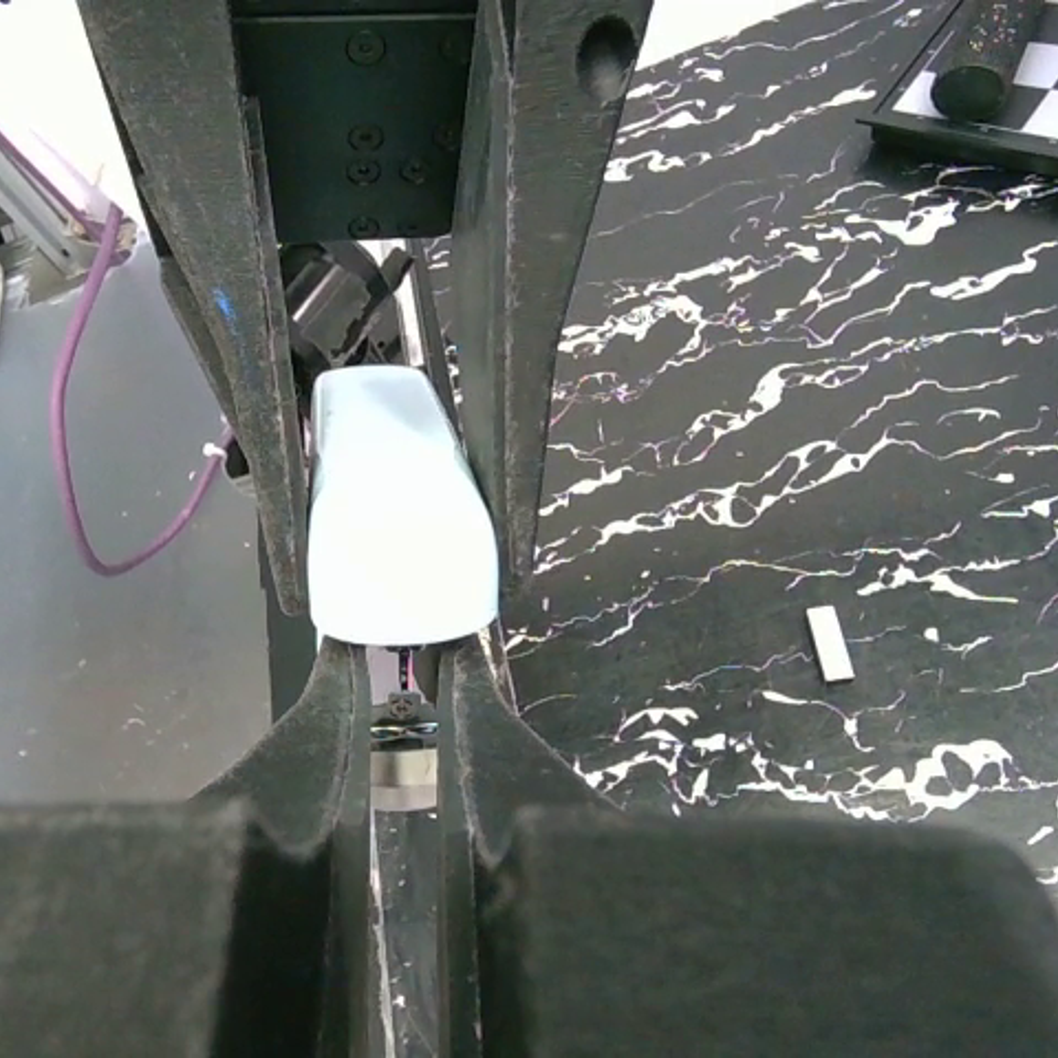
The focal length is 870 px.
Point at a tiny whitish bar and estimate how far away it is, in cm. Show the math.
Position in the image: (832, 642)
Endpoints: (819, 607), (839, 684)
Size in the image = √((839 - 819)² + (684 - 607)²) = 80 px
Actual size ≈ 3.7 cm
Distance from the camera = focal length · actual size / size in the image = 870 · 3.7 / 80 = 40.2 cm
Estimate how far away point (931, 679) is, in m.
0.38
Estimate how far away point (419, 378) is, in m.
0.16
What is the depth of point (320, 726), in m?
0.10
